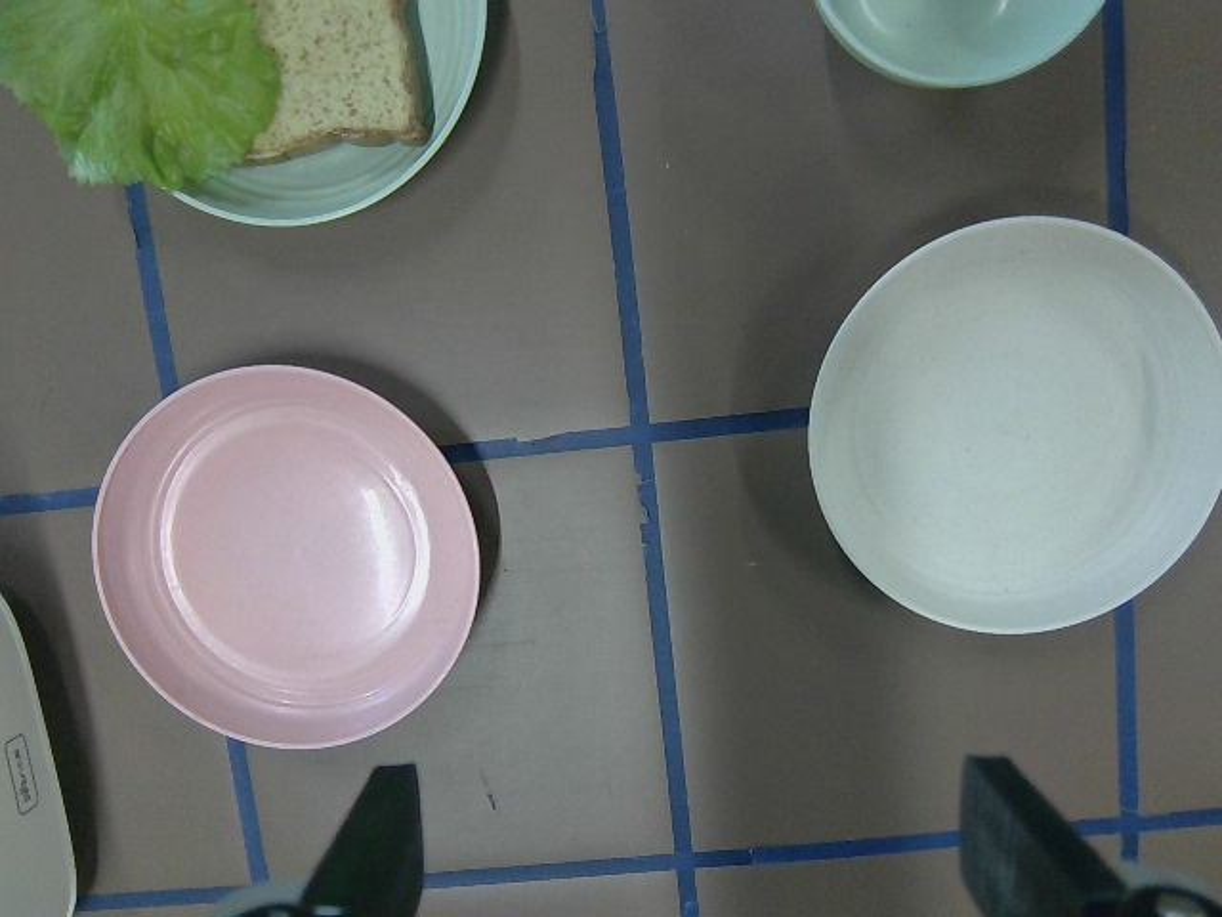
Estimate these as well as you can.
Does the pink plate at (287, 549) stretch wider than 10 cm? Answer yes or no. Yes.
